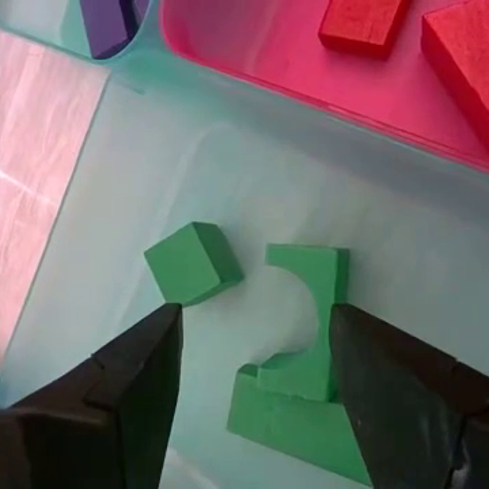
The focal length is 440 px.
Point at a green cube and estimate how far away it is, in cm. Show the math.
Pixel: (190, 258)
Opposite edges: (156, 282), (229, 246)
Size in pixels = sqrt((229 - 156)^2 + (282 - 246)^2) = 81 px
True size ≈ 3.9 cm
Distance = focal length * true size / size in pixels = 440 * 3.9 / 81 = 21.2 cm
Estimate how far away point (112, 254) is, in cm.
25.0
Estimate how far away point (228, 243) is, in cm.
21.9
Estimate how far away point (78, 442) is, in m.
0.047
